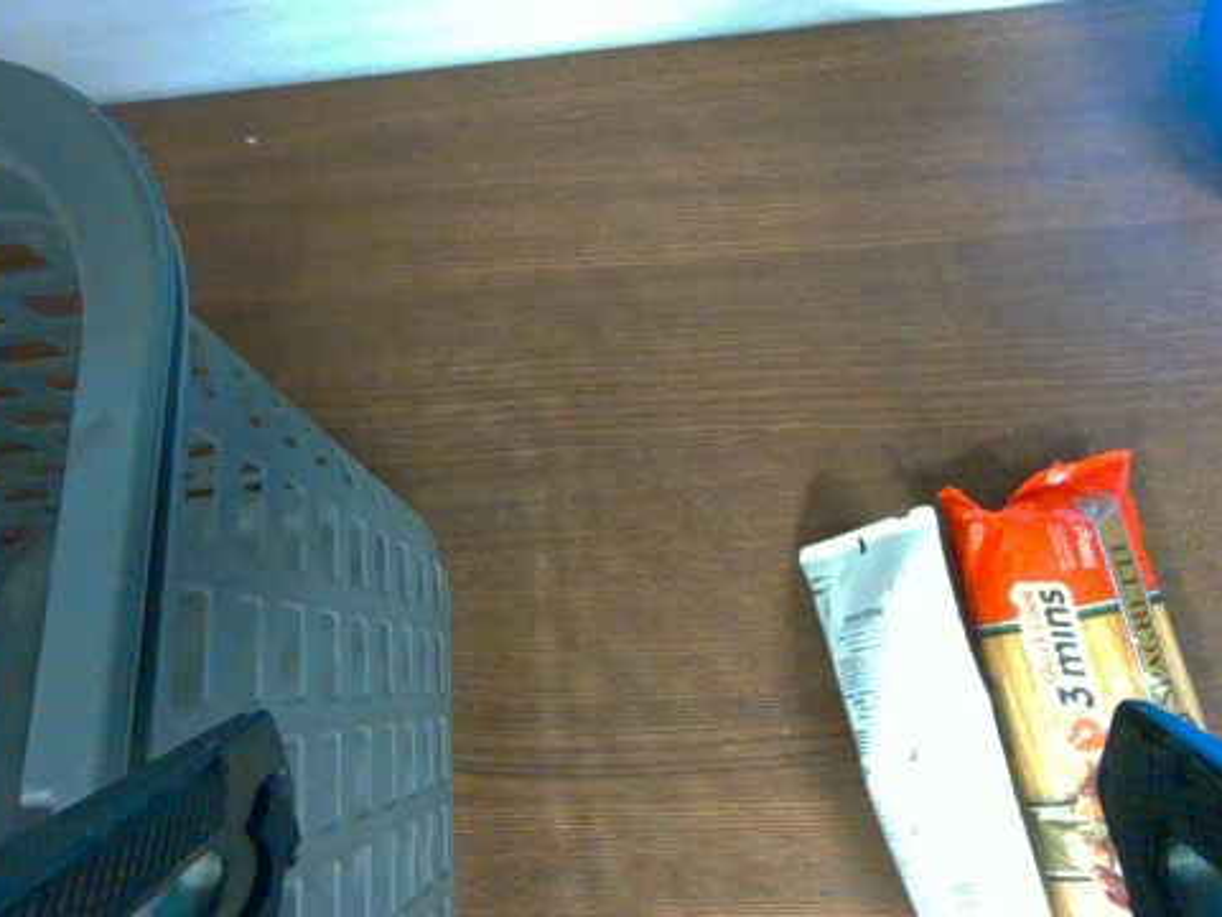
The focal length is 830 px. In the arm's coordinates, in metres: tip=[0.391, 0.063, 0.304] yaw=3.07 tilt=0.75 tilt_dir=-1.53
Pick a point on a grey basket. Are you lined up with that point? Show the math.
Grey basket: pixel (118, 485)
Where the gripper would land if lowered straight down: (766, 717)
Gap right in the image ≈ -0.106 m
Gap up in the image ≈ 0.042 m
Image right, in the arm's axes = (cos(yaw), sin(yaw)) = (cos(3.07), sin(3.07)) = (-0.997, 0.072)
Image up, in the arm's axes = (-sin(yaw), cos(yaw)) = (-0.072, -0.997)
Move = gap right * image right + gap up * image up = -0.106 * (-0.997, 0.072) + 0.042 * (-0.072, -0.997) = (0.103, -0.050) m
Goal = tip + move = (0.391, 0.063) + (0.103, -0.050) = (0.494, 0.013) m
Distance to move = sqrt(0.103^2 + (-0.050)^2) = 0.114 m
Lined up (within 0.02 m)? 0.114 >= 0.02, so no
